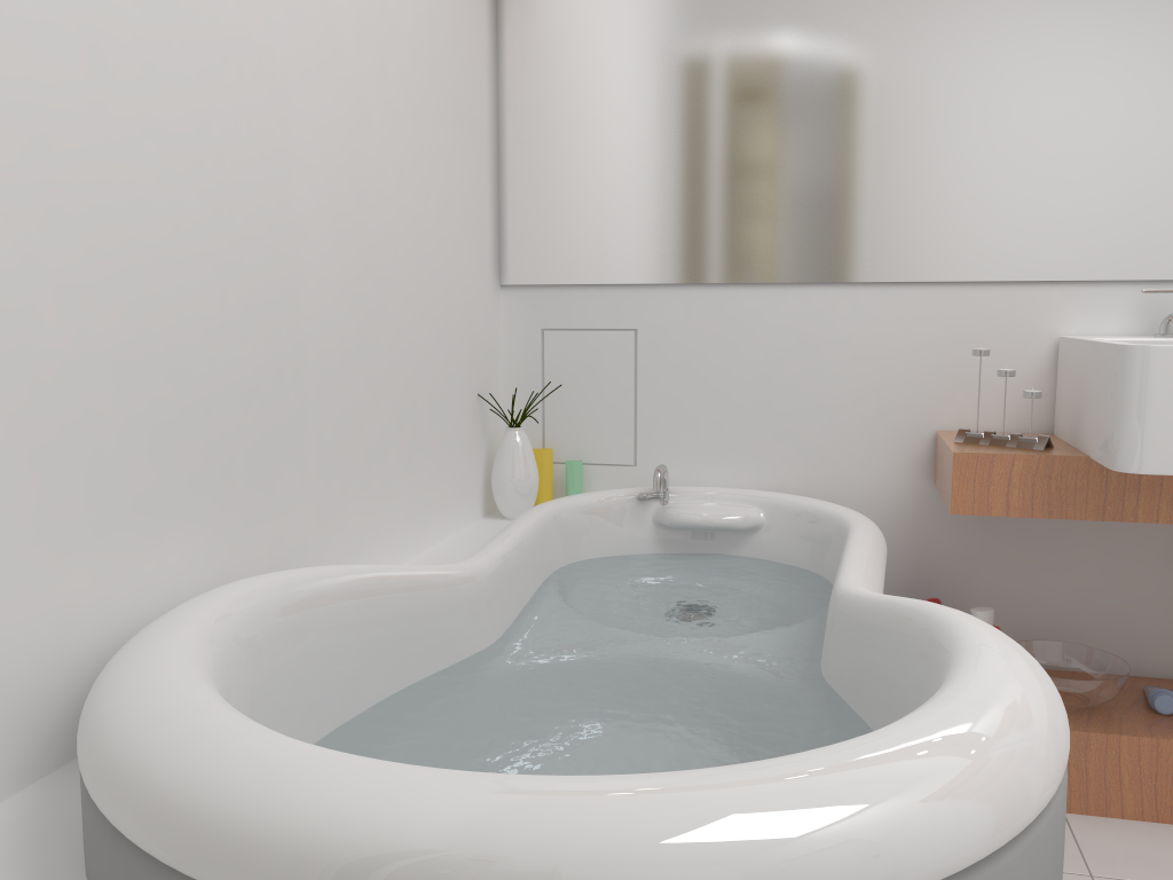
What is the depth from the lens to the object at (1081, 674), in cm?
212.3
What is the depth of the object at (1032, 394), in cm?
205.5
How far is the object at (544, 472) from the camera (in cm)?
251.5
